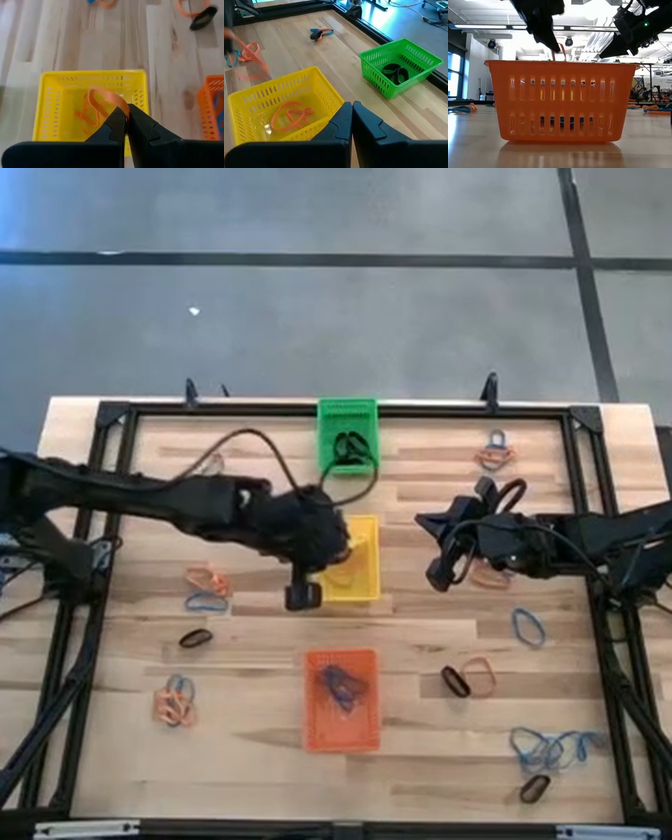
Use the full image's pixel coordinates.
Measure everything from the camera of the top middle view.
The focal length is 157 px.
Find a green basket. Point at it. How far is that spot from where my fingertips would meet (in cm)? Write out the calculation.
Where the fingertips would meet: pixel (353, 107), depth ≈ 10.9 cm
Green basket: pixel (412, 55), depth ≈ 38.3 cm
Ahead = object depth − fingertip depth = 38.3 − 10.9 = 27.4 cm
Right of the fingertips ≈ 17.1 cm
Down from the fingertips ≈ -8.2 cm
Total distance = √(ahead² + right² + down²) = √(27.4² + 17.1² + (-8.2)²) = 33.3 cm
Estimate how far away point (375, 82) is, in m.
0.331
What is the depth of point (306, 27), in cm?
52.1
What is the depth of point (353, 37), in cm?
49.2
